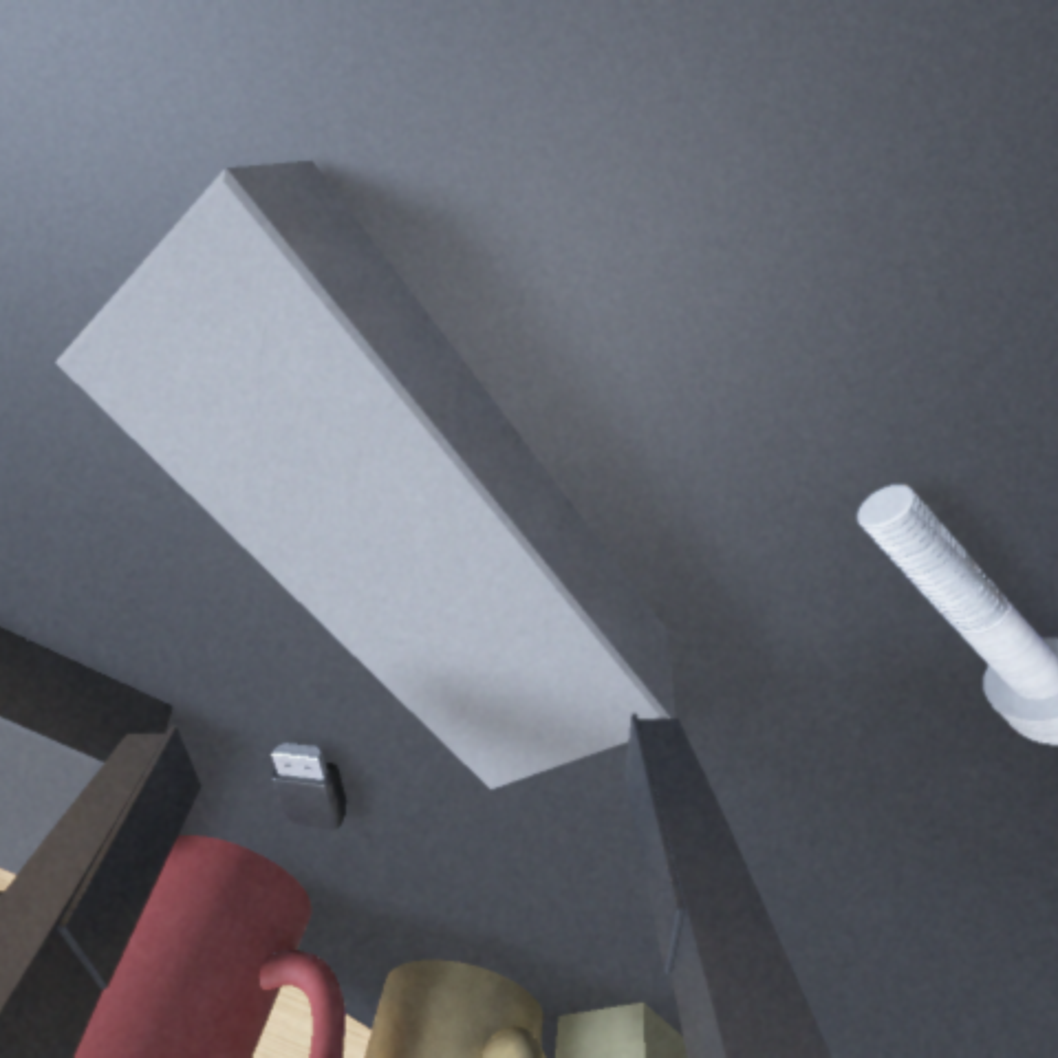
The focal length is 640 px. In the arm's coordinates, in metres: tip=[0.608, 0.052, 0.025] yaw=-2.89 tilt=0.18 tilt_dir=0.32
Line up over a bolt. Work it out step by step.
Bolt: pixel (995, 629)
Spot straight below the gripper: (445, 647)
Offset right in the image ≈ 0.098 m
Offset up in the image ≈ 0.005 m
Image right, in the arm's axes = (cos(yaw), sin(yaw)) = (cos(-2.89), sin(-2.89)) = (-0.969, -0.249)
Image up, in the arm's axes = (-sin(yaw), cos(yaw)) = (0.249, -0.969)
Move = offset right × image right + offset up × image up = 0.098 × (-0.969, -0.249) + 0.005 × (0.249, -0.969) = (-0.094, -0.029) m
Goal = tip + move = (0.608, 0.052) + (-0.094, -0.029) = (0.514, 0.023) m
Length of the move = √((-0.094)² + (-0.029)²) = 0.098 m
Already lined up (within 0.02 m)? 0.098 ≥ 0.02, so no
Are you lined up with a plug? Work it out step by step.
Plug: pixel (309, 787)
Spot straight below the gripper: (445, 647)
Offset right in the image ≈ -0.052 m
Offset up in the image ≈ -0.078 m
Image right, in the arm's axes = (cos(yaw), sin(yaw)) = (cos(-2.89), sin(-2.89)) = (-0.969, -0.249)
Image up, in the arm's axes = (-sin(yaw), cos(yaw)) = (0.249, -0.969)
Move = offset right × image right + offset up × image up = -0.052 × (-0.969, -0.249) + (-0.078) × (0.249, -0.969) = (0.031, 0.089) m
Goal = tip + move = (0.608, 0.052) + (0.031, 0.089) = (0.639, 0.141) m
Length of the move = √(0.031² + 0.089²) = 0.094 m
Lined up (within 0.02 m)? 0.094 ≥ 0.02, so no
